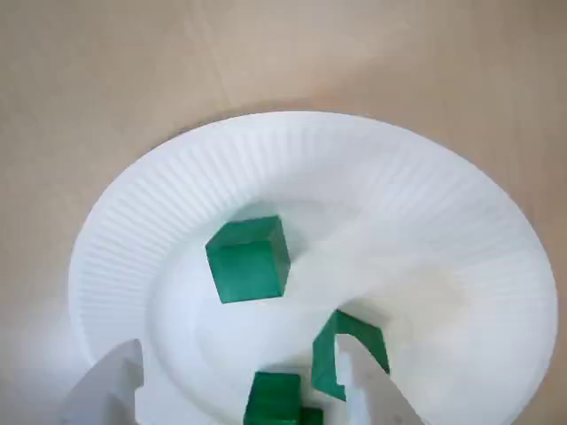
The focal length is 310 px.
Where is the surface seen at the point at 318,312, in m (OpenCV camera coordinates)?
(0.028, 0.037, 0.144)

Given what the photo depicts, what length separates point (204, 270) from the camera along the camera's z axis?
0.463 ft

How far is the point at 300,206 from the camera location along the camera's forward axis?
0.124 meters

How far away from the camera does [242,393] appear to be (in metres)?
0.168

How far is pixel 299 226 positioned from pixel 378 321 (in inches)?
2.35

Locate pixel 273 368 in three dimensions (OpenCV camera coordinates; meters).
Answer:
(0.008, 0.071, 0.160)

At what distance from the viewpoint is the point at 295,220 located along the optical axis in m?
0.127

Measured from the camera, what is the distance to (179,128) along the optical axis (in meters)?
0.124

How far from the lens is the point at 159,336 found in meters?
0.154

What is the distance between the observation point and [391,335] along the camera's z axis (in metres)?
0.144

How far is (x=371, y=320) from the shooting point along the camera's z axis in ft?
0.465

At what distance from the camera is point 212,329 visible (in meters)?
0.154

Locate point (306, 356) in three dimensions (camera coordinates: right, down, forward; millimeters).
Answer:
(24, 62, 154)

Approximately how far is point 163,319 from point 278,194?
8.5 cm
